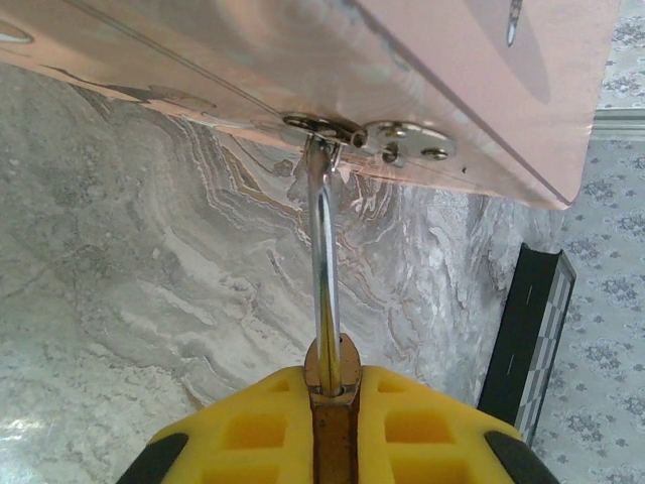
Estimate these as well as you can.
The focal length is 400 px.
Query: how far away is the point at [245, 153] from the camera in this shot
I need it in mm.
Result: 135
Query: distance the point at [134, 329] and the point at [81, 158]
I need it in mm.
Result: 50
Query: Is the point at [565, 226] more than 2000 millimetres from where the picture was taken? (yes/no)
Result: No.
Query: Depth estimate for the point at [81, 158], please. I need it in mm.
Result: 97
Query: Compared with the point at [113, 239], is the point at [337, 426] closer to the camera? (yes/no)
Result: Yes.
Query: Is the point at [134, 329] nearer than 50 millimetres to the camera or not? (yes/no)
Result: No.
